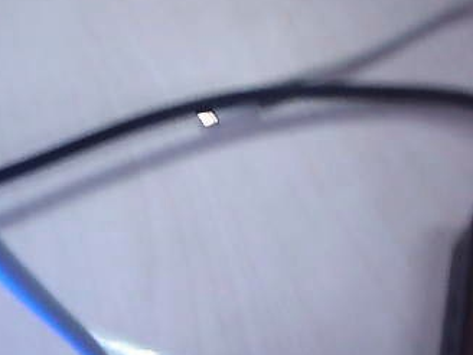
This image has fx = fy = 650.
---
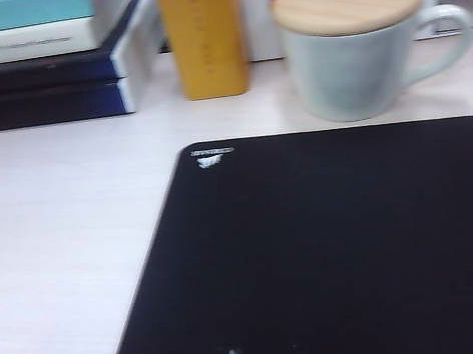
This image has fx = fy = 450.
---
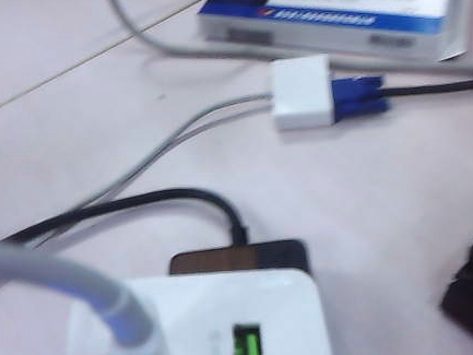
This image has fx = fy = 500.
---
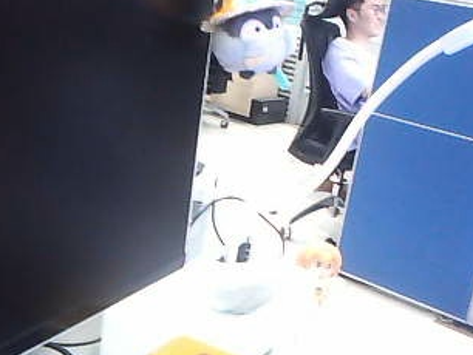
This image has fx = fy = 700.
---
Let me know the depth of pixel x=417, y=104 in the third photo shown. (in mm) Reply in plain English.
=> The distance between the camera and pixel x=417, y=104 in the third photo shown comes out to 329 millimetres.
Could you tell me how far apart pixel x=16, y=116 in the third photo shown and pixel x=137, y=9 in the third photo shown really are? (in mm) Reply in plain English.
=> The segment joining pixel x=16, y=116 in the third photo shown and pixel x=137, y=9 in the third photo shown has a length of 151 millimetres.
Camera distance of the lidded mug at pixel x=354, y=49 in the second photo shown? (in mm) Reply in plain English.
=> The lidded mug at pixel x=354, y=49 in the second photo shown sits 289 millimetres from the camera.
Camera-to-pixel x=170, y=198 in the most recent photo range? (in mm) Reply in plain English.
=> From the lens, pixel x=170, y=198 in the most recent photo is about 589 millimetres away.
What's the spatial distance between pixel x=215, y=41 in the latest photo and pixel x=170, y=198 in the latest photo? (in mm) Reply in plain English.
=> The 3D distance between pixel x=215, y=41 in the latest photo and pixel x=170, y=198 in the latest photo comes to 136 millimetres.
